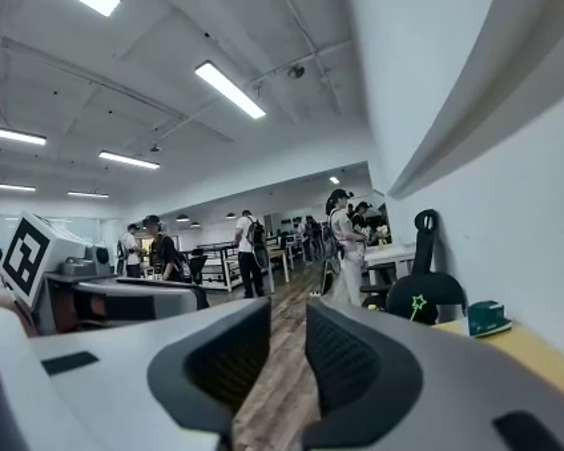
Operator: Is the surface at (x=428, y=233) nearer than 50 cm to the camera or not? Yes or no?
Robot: no
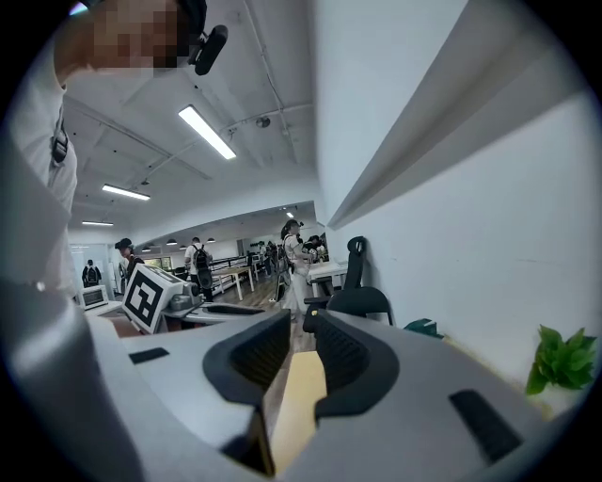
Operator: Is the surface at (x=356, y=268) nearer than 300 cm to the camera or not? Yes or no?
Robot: yes
